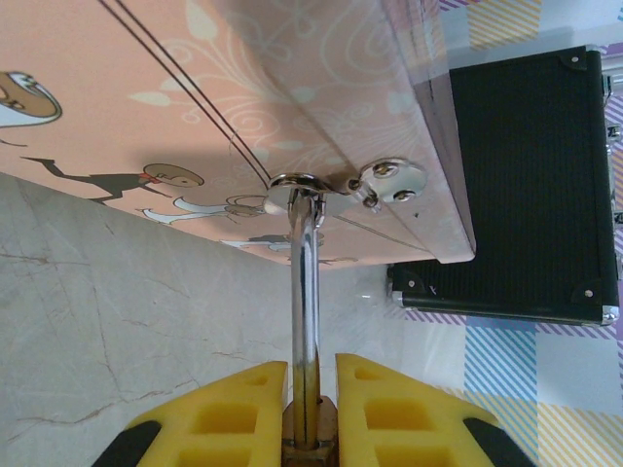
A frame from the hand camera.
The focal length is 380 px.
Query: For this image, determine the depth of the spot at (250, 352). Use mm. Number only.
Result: 204
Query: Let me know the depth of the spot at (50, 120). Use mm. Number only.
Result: 65
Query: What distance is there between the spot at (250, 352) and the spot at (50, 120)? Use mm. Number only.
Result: 162
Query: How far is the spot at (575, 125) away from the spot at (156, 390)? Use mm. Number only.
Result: 449
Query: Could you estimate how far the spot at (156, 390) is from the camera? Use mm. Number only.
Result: 148
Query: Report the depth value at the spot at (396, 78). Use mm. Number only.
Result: 51
